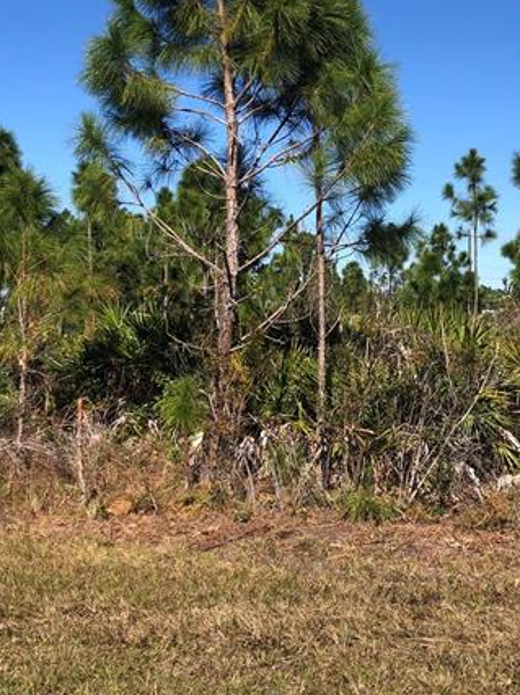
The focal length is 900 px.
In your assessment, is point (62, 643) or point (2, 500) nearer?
point (62, 643)

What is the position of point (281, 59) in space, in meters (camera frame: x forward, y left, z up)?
(10.08, -0.24, 3.29)

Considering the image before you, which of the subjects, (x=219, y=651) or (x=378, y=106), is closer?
(x=219, y=651)

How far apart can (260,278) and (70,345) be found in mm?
3447

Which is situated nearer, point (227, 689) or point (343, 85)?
point (227, 689)

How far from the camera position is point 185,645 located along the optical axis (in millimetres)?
5417

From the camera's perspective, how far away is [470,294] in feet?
75.5

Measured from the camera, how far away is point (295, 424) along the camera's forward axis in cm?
1060

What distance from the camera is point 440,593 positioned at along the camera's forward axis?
6.55 metres

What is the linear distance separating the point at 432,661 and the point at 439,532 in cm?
370

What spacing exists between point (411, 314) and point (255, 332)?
79.9 inches

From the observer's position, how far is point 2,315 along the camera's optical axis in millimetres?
14340

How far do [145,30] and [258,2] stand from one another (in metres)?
1.34

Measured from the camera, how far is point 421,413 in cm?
1003

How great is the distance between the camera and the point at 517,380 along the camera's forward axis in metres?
10.5

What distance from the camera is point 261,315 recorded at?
40.2 feet

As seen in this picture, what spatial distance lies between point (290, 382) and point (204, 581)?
176 inches

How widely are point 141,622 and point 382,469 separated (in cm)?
476

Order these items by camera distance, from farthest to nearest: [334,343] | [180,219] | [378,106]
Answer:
[180,219]
[334,343]
[378,106]

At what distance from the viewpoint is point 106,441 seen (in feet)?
37.8

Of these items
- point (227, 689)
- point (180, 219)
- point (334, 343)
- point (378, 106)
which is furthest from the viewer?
point (180, 219)

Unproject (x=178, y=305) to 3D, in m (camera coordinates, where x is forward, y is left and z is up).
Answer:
(13.04, 1.17, 0.61)

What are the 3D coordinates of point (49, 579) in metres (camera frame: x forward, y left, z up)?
(6.97, 1.56, -1.72)
